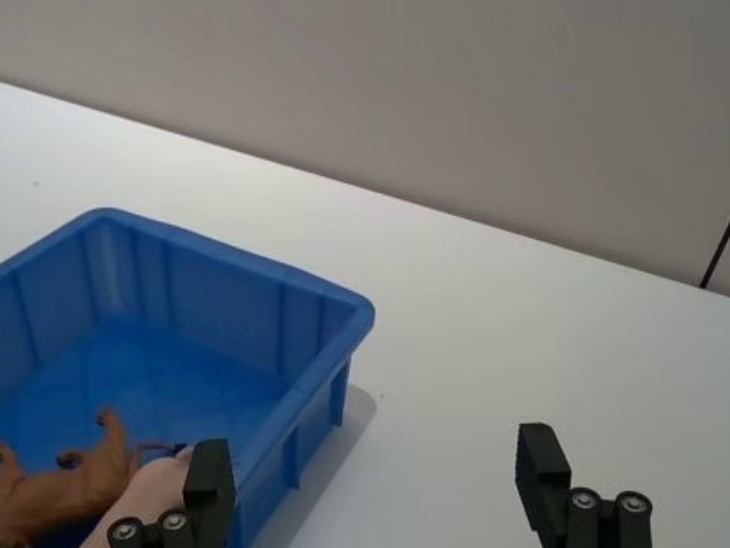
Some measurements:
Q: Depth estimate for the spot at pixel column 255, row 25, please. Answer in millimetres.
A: 554 millimetres
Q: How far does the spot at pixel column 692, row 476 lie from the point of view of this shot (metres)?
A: 0.361 metres
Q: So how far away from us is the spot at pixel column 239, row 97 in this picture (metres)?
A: 0.596 metres
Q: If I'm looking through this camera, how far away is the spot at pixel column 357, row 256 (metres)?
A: 0.500 metres
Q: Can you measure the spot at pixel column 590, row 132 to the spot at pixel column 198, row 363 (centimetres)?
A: 31.7 centimetres
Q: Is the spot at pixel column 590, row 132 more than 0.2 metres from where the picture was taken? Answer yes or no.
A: yes
